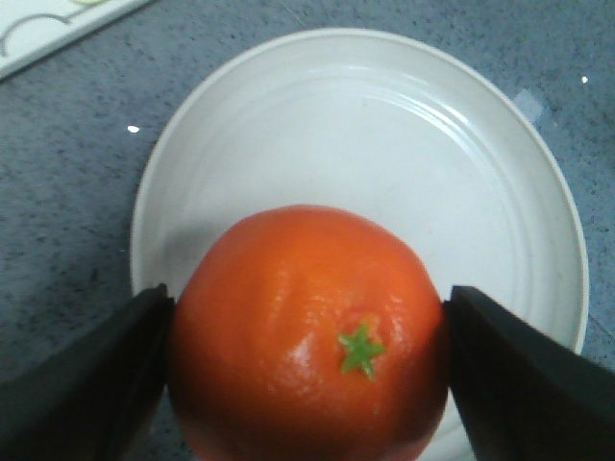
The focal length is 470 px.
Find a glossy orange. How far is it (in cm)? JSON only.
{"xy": [293, 279], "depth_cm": 9.2}
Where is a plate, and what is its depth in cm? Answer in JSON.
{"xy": [370, 124], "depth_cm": 23.6}
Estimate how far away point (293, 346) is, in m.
0.085
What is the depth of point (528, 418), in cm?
7.7
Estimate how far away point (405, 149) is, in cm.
23.7
